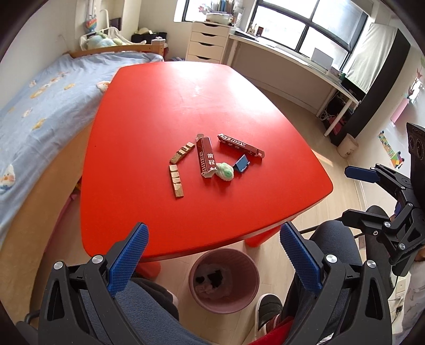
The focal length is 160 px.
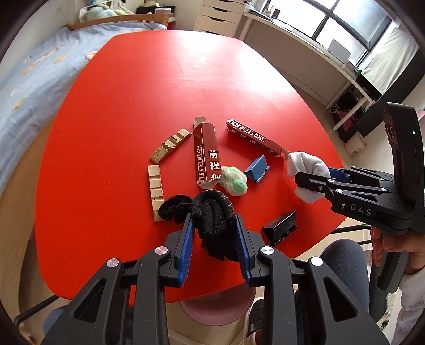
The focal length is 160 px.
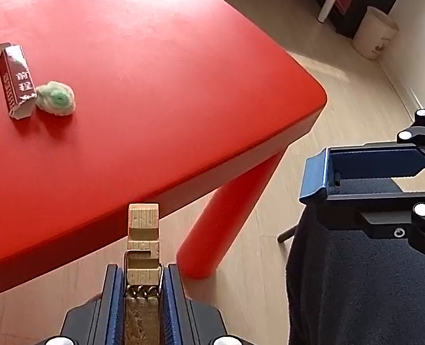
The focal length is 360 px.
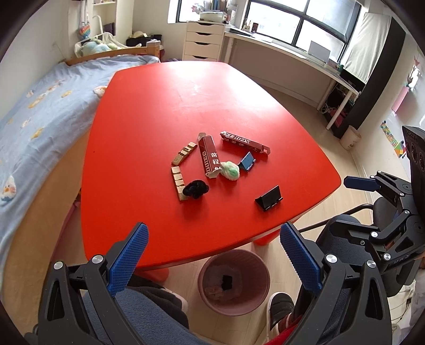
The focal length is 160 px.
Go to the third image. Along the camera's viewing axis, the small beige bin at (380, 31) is 1548 millimetres out.
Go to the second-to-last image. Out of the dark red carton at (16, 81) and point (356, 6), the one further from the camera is point (356, 6).
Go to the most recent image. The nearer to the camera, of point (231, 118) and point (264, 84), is point (231, 118).
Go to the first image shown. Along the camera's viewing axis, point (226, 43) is 1043 millimetres out.
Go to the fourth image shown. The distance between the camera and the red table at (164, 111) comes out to 331 millimetres.
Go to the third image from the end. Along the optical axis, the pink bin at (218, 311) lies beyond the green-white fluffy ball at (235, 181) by 220 millimetres.
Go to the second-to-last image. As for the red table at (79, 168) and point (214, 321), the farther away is the red table at (79, 168).
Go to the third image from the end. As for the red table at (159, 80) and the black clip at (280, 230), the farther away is the red table.
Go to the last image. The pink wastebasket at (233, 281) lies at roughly 538 millimetres from the camera.
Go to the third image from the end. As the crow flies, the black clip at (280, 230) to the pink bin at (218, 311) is 417 millimetres.
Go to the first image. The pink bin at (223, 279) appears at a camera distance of 554 millimetres.
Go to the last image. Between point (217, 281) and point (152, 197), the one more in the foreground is point (152, 197).
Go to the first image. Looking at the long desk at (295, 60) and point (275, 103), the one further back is point (275, 103).
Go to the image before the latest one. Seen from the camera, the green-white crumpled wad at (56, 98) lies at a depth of 239 millimetres.
